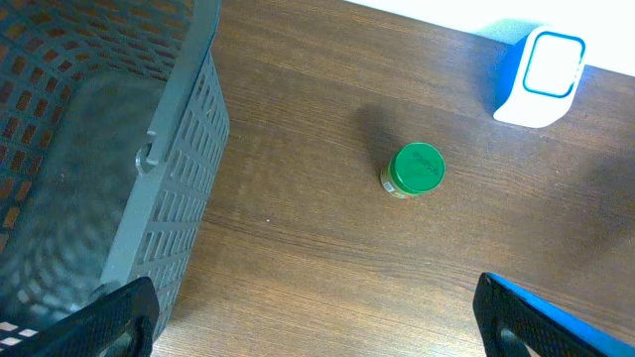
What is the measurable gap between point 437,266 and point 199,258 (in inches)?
13.90

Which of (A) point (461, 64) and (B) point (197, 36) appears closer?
(B) point (197, 36)

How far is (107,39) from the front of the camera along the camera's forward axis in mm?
407

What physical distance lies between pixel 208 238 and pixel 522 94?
20.00 inches

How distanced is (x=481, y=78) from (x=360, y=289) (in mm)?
401

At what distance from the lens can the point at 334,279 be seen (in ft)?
1.56

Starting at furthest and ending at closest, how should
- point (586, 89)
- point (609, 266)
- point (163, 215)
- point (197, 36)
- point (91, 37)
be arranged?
point (586, 89) → point (609, 266) → point (91, 37) → point (163, 215) → point (197, 36)

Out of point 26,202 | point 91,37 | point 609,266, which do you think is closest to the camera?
point 91,37

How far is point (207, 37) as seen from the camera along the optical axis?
0.24 m

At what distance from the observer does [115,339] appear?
8.1 cm

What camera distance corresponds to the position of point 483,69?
1.786 feet

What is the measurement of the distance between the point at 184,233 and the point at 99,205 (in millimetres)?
177

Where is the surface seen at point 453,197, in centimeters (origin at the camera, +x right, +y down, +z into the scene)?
(21.2, 2.9, 50.5)

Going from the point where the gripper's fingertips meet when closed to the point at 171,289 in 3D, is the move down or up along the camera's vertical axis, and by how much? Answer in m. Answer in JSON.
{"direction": "down", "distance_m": 0.103}

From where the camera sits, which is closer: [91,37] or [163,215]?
[163,215]

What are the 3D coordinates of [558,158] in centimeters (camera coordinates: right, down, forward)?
(39.4, -3.5, 52.5)

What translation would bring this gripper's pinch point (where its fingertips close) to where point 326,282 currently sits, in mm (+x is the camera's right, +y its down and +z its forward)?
(13, 117, 378)

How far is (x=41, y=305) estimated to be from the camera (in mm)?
436

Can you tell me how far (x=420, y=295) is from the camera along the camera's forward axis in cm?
47.7

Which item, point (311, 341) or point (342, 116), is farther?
point (342, 116)

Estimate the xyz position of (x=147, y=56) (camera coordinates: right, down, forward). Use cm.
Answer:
(-23.1, -16.6, 43.0)

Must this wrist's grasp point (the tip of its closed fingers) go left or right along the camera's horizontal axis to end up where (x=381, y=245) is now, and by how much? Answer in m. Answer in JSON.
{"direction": "right", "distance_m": 0.095}

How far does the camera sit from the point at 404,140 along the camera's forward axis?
1.694ft

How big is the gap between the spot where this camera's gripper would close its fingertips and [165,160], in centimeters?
17.7

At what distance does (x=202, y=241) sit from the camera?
474 mm

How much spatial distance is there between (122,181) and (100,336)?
46.3 cm

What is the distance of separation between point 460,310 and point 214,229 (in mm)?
385
